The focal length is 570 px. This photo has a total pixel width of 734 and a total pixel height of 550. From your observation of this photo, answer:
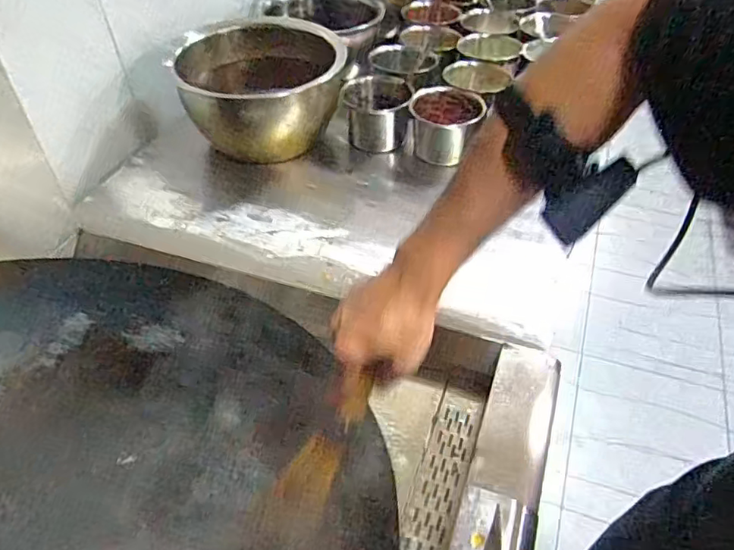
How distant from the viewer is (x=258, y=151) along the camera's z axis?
1017 mm

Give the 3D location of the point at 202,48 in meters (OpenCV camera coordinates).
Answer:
(-0.298, -0.412, 1.056)

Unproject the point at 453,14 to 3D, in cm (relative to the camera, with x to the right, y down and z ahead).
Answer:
(20.9, -62.8, 137.0)

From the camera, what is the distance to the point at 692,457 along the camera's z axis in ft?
4.588

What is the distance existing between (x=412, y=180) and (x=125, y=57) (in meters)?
0.558

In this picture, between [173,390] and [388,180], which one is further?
[388,180]

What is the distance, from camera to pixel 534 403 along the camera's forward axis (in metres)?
0.670

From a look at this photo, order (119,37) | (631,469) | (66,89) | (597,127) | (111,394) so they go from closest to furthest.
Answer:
(597,127) → (111,394) → (66,89) → (119,37) → (631,469)

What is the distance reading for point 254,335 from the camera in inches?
25.81

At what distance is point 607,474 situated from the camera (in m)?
1.372

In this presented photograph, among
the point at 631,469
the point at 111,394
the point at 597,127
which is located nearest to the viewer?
the point at 597,127

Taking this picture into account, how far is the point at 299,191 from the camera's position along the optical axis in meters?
1.005

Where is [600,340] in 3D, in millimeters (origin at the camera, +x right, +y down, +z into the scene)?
(678, 190, 1626)

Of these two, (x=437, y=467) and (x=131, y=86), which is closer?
(x=437, y=467)

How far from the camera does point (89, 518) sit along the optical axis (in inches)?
22.75

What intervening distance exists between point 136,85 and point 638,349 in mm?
1435

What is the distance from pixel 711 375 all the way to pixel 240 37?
148.0 centimetres

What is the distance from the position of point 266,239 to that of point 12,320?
404mm

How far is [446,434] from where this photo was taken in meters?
0.707

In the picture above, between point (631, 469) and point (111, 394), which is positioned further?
point (631, 469)

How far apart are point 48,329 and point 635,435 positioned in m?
1.363

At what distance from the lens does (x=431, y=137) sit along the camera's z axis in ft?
3.632

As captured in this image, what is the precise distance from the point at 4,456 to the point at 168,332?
197 millimetres
